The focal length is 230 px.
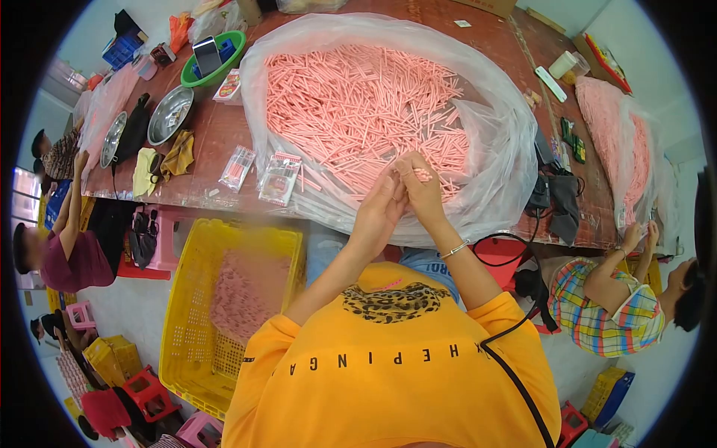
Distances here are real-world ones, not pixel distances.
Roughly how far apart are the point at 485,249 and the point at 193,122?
38.99 inches

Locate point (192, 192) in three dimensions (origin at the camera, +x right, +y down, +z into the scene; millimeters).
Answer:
(-437, -83, 460)

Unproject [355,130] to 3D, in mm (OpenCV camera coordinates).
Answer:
(-17, -197, 452)

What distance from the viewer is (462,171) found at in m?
0.443

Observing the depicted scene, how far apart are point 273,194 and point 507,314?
19.30 inches

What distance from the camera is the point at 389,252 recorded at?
2.834 ft

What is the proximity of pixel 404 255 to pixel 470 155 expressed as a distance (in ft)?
1.086

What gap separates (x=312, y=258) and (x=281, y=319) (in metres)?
0.245

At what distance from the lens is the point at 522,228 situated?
0.449m

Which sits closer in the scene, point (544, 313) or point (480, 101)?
point (480, 101)

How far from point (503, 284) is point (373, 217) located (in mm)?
629

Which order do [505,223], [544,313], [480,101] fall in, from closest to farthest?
[505,223] → [480,101] → [544,313]

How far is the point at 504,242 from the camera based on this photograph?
682 mm

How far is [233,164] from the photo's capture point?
45.3cm

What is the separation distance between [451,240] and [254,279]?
0.692m

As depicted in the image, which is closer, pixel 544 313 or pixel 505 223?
pixel 505 223

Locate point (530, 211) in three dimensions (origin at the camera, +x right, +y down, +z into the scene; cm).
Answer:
(40.1, -3.1, 44.4)

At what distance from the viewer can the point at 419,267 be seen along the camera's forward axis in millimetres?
575

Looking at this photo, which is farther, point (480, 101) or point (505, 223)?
point (480, 101)

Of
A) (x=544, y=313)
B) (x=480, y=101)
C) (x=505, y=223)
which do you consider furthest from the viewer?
(x=544, y=313)

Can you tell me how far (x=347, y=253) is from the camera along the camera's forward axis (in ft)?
1.104

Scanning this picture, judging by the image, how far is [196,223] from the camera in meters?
0.599

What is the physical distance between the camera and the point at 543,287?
0.672 metres
